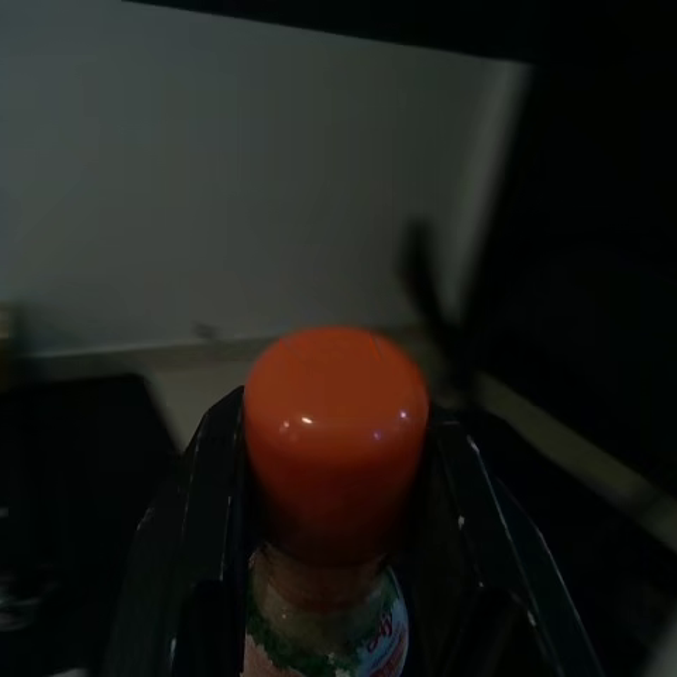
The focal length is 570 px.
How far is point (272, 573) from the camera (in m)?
0.094
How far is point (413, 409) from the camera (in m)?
0.076
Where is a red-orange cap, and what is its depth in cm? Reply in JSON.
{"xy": [337, 401], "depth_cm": 7.4}
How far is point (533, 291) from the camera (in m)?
0.898
